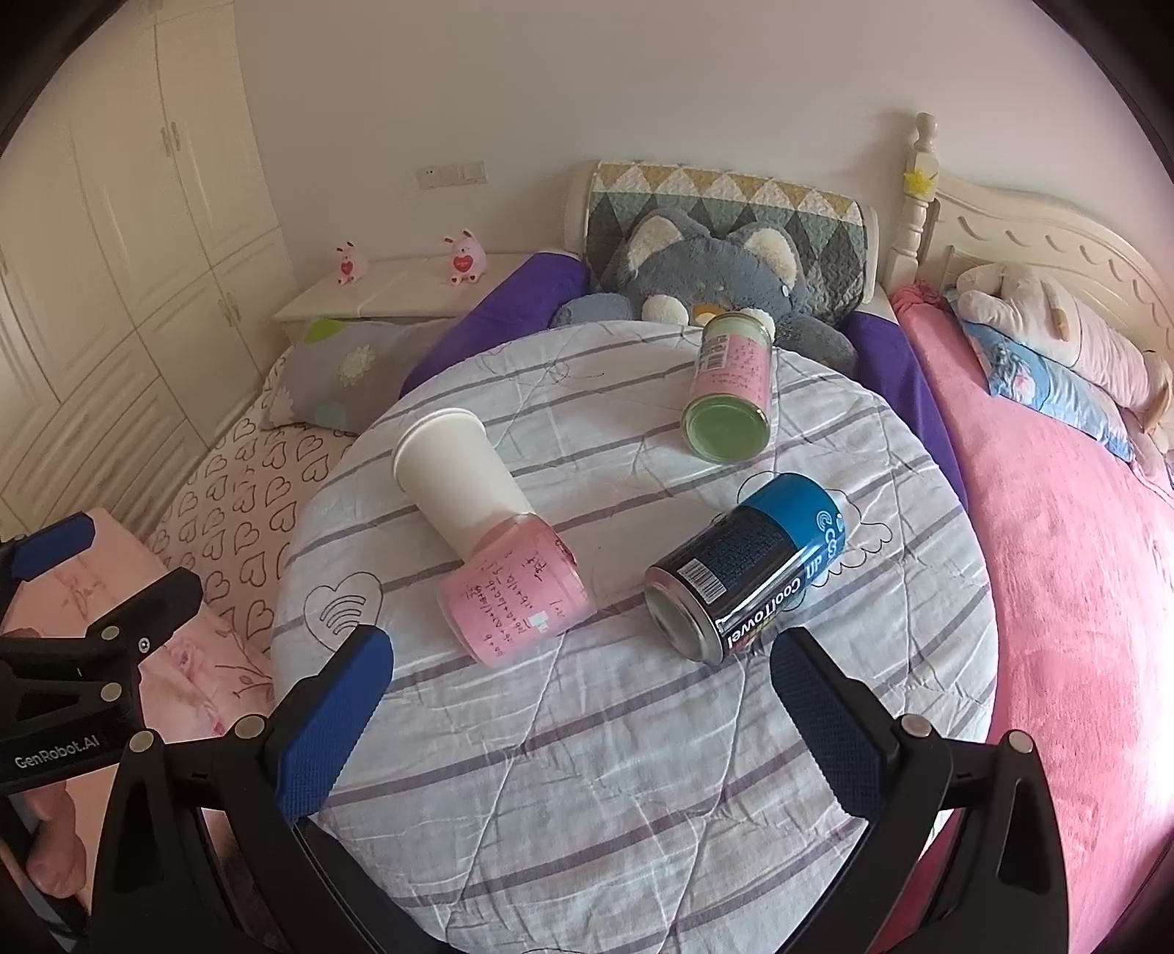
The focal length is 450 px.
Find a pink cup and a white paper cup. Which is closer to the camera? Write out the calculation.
Pink cup: pixel (519, 591), depth ≈ 20.9 cm
White paper cup: pixel (446, 465), depth ≈ 26.5 cm
Depths: 20.9 < 26.5
Closer to the camera: pink cup
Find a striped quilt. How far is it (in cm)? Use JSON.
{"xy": [609, 793], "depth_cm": 19.2}
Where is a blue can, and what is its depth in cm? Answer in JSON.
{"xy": [723, 584], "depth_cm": 20.3}
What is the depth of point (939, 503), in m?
0.29
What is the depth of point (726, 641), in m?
0.20
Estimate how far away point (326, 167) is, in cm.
109.9
